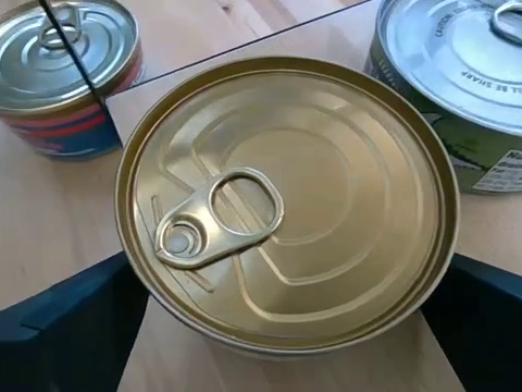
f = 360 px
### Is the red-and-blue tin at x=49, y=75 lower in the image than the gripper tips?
No.

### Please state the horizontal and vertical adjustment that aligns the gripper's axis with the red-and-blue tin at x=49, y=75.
That's 4.0 inches left and 2.0 inches up.

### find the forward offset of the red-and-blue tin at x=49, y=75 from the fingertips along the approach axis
Something like 2.8 inches.

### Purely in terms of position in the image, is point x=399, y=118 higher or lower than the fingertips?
Point x=399, y=118 is higher in the image.

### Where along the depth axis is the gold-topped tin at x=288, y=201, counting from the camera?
Around 3.4 inches.

